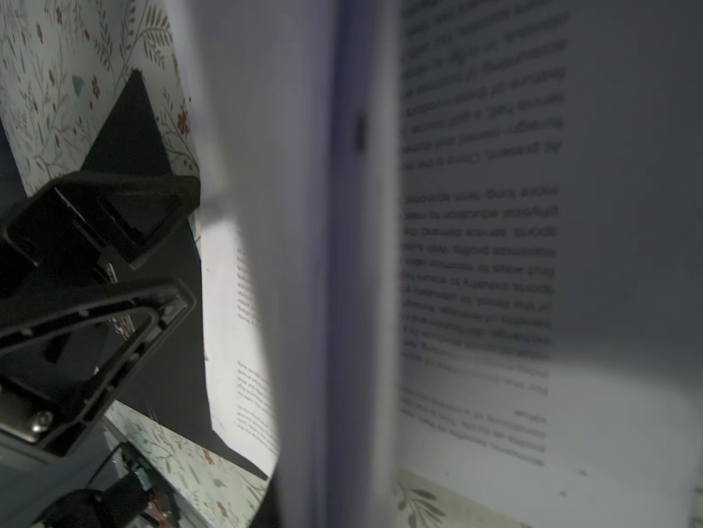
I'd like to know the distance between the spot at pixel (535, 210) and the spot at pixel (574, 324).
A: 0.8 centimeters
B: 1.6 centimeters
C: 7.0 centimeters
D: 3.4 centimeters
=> D
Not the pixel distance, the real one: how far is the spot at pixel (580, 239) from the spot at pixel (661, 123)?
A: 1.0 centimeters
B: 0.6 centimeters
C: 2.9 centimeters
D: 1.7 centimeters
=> C
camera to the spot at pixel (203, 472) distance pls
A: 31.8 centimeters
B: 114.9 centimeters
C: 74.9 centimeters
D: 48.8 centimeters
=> A
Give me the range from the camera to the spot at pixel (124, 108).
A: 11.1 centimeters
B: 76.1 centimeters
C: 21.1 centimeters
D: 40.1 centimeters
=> C
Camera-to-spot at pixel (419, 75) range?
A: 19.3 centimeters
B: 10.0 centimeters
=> B
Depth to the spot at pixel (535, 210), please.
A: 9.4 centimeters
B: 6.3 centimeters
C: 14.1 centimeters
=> A
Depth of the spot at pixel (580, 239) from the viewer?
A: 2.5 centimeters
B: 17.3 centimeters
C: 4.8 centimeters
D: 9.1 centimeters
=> D
